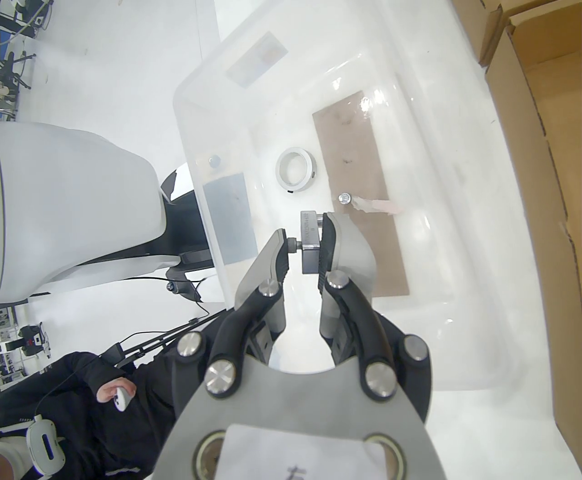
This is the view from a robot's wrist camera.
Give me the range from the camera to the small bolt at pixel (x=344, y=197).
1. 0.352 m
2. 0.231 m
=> 2.
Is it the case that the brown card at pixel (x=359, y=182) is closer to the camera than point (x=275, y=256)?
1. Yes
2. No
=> 2.
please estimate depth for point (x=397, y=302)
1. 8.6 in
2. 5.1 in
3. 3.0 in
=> 1.
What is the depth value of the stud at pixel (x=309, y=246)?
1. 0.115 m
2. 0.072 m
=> 1.
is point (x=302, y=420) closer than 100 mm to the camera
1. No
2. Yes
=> 2.
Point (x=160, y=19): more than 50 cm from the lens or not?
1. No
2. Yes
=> 2.
